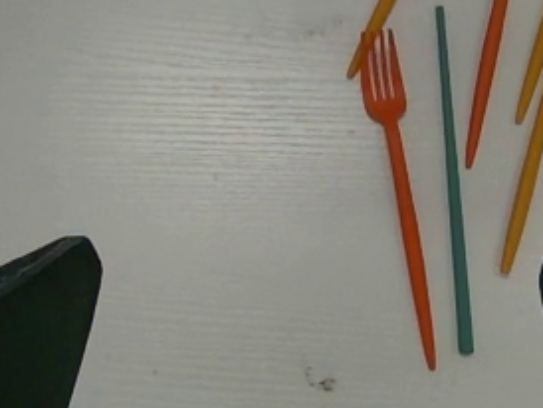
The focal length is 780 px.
- Where along the depth axis is point <64, 113>, counting from the camera, in millimetres?
- 415 mm.
- Does the gap between the lens and point <528, 189> exceed 300 mm?
- Yes.
- How far from the camera would you say point <246, 208> is, in millimetres?
- 402 mm.
- How much distance separates the camera from point <490, 131>, in millimetres?
- 405 mm.
- Quick one: depth of point <423, 34>, in millimetres?
- 415 mm.
- Tell me the distance between the camera and point <282, 268>. Answer in millimetres.
- 396 mm.
